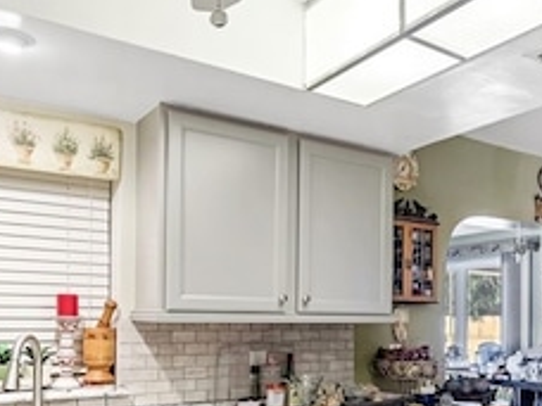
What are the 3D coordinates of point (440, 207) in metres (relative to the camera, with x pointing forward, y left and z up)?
(3.85, -1.06, -0.03)

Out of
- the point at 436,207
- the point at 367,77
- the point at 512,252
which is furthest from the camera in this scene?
the point at 512,252

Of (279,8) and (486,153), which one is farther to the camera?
(486,153)

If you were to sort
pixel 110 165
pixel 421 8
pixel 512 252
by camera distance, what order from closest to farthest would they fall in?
pixel 421 8 < pixel 110 165 < pixel 512 252

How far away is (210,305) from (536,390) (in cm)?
307

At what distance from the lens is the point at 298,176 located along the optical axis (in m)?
2.98

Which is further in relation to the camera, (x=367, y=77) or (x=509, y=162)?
(x=509, y=162)

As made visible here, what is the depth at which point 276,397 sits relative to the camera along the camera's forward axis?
280 centimetres

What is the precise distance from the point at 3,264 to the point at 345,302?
4.76ft

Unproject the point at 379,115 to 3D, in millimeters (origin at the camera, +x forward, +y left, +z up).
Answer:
(2810, -484, 368)

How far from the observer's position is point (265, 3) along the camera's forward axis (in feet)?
8.41

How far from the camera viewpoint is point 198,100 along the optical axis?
8.95ft

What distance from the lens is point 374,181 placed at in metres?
3.20

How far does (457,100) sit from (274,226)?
0.95m

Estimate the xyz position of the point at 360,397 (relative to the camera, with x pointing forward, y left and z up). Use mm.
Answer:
(2983, -438, -957)

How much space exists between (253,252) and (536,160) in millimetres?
2564

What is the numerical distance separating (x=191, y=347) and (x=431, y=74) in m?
1.60

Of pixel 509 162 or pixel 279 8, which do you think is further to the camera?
pixel 509 162

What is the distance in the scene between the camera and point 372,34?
2.28 metres

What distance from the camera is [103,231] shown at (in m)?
3.00

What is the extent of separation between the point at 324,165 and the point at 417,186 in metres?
0.92

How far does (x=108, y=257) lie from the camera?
2984 millimetres

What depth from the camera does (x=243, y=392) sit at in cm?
303
